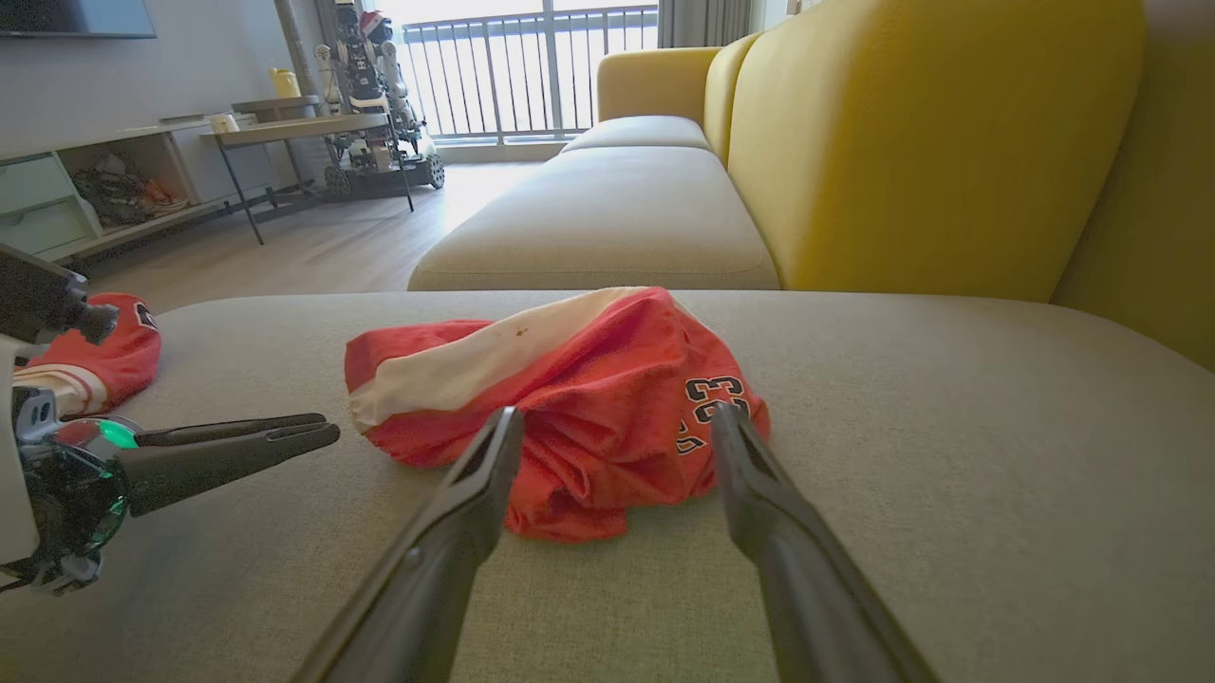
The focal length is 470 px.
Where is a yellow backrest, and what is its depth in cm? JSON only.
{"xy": [930, 134], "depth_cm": 50.7}
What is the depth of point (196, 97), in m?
2.454
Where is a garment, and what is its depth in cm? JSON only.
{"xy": [570, 398], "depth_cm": 20.0}
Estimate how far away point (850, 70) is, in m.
0.530
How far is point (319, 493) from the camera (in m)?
0.257
